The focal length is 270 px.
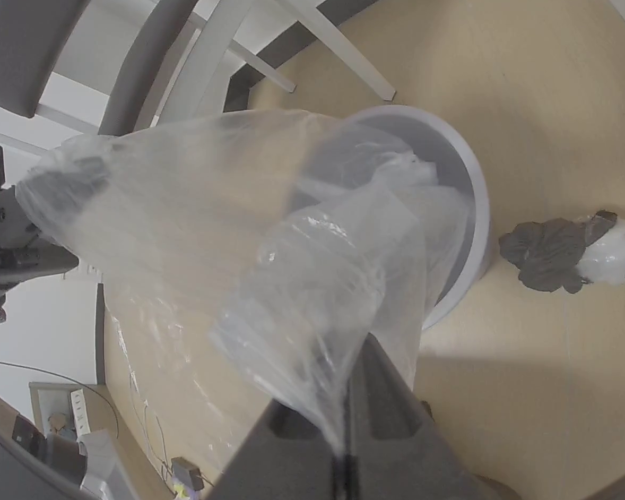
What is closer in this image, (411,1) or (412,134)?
(412,134)

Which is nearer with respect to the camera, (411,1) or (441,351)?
(441,351)

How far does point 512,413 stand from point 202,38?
0.667m

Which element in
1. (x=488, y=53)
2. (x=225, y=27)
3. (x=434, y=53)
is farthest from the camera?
(x=434, y=53)

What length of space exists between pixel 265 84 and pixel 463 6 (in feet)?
2.293

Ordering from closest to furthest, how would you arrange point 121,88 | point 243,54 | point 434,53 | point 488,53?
point 121,88
point 488,53
point 434,53
point 243,54

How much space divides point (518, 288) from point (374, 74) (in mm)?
451

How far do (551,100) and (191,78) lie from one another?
1.755ft

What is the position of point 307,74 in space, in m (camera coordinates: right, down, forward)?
(-0.022, -0.516, 0.707)

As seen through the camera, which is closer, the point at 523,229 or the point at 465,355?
the point at 523,229

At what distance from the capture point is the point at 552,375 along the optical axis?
0.968 ft

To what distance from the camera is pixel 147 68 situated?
0.225m

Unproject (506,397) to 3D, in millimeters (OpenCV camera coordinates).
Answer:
(278, 236, 336)

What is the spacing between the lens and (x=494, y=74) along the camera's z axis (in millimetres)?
355

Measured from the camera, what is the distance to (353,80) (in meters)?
0.584

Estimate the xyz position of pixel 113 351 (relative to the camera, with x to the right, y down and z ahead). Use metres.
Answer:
(-1.701, 0.930, 2.081)

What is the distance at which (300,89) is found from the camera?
723mm

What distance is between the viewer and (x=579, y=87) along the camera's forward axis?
10.09 inches

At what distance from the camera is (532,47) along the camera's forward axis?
300 mm

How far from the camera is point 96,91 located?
0.558 metres

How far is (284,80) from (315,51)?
14.7 centimetres

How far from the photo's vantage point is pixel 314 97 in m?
0.676

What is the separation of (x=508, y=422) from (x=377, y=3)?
38.32 inches
